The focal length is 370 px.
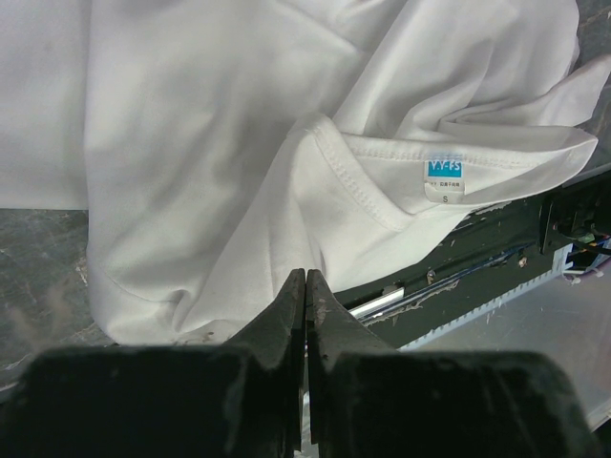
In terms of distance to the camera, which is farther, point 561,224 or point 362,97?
point 561,224

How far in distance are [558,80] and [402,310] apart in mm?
222

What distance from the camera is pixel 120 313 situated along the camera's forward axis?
7.76 inches

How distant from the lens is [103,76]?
0.172 meters

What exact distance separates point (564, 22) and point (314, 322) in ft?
0.979

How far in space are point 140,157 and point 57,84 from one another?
4.9 cm

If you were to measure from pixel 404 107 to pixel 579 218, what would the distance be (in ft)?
0.917

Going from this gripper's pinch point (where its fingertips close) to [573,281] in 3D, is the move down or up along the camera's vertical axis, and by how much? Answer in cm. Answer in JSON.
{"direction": "down", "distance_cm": 4.8}

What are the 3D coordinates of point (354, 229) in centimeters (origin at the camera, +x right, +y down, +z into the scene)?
(2.6, 0.1, 22.0)

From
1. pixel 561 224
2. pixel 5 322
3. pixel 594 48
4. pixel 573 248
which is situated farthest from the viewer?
pixel 573 248

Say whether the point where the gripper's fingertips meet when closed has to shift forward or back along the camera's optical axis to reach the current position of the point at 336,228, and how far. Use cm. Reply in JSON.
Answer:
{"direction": "forward", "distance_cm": 6.8}

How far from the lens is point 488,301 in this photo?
0.401 meters

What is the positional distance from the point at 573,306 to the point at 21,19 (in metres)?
0.624

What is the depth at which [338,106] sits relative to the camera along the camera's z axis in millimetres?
236

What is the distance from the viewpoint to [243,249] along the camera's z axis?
0.194 m

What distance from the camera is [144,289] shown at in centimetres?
19.6

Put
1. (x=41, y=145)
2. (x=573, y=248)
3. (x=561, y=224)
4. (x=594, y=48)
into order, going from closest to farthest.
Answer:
(x=41, y=145), (x=594, y=48), (x=561, y=224), (x=573, y=248)

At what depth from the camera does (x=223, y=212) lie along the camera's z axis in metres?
0.205

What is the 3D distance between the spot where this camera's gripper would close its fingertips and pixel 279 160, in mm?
70

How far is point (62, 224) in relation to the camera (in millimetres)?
198

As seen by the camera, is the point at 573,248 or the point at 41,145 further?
the point at 573,248

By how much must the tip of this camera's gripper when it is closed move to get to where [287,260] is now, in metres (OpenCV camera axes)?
(-0.010, -0.003, 0.042)

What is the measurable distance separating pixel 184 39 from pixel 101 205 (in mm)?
93

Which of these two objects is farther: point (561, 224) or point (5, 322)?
point (561, 224)

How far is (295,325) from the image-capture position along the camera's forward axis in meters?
0.089

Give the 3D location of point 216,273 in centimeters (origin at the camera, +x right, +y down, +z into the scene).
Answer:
(-5.1, 2.4, 19.9)

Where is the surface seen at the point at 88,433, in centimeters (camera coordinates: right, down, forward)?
(-1.8, 1.6, 2.9)
